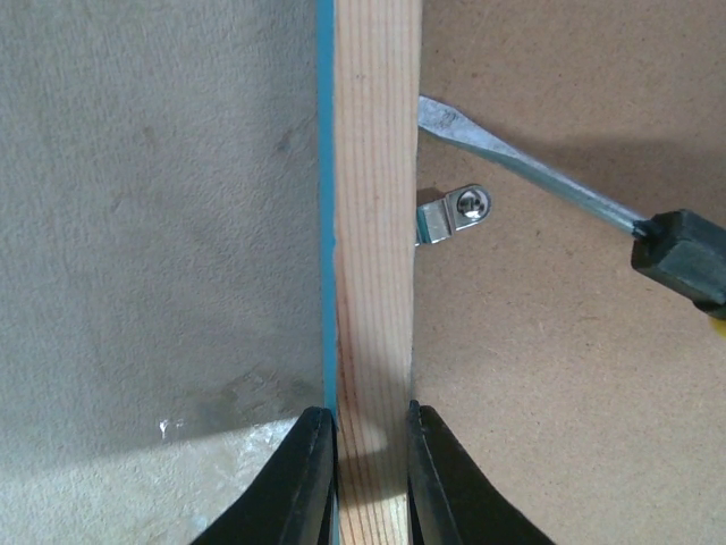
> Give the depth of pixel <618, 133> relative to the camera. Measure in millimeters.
91 millimeters
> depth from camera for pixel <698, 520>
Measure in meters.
0.129 meters
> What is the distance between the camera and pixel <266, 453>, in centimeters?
10.4 centimeters
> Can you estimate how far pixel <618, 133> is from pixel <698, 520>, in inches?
4.6 inches
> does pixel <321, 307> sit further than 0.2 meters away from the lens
no
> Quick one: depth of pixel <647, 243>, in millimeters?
76 millimeters
